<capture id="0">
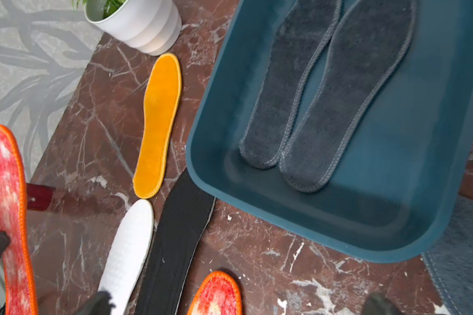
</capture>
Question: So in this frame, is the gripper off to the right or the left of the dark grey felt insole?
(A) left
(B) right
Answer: A

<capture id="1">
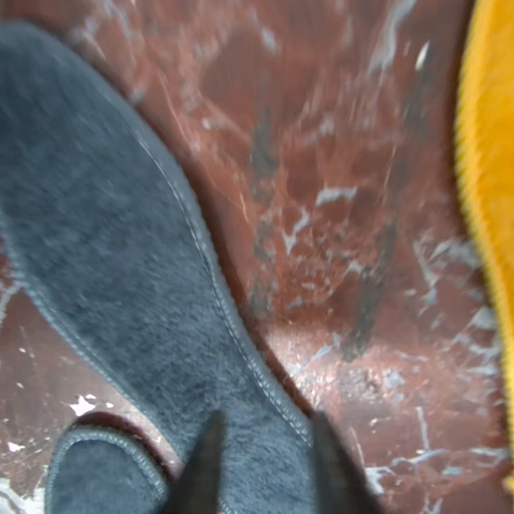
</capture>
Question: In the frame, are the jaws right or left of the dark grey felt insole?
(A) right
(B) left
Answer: A

